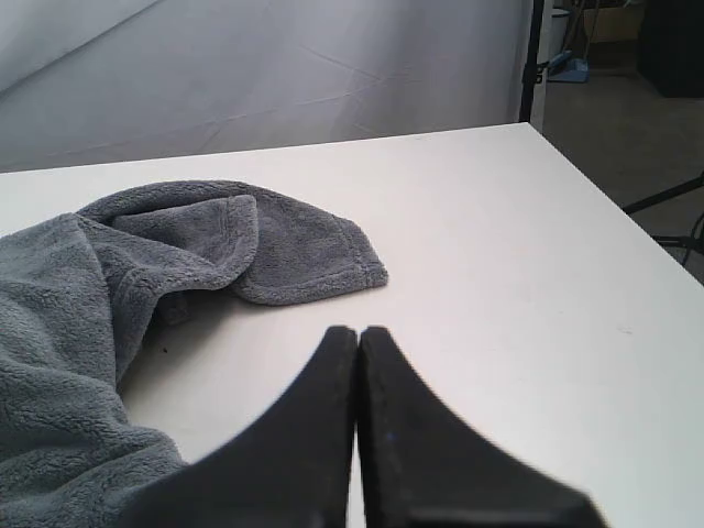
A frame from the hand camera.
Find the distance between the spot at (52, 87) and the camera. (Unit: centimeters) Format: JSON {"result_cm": 104.9}
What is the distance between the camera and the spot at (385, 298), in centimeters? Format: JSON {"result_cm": 41.7}
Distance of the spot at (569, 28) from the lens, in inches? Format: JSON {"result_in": 123.9}
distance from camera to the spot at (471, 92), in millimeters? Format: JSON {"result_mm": 1168}
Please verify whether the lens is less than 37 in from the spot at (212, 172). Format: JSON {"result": true}
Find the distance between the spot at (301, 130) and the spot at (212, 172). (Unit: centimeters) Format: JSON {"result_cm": 56.5}
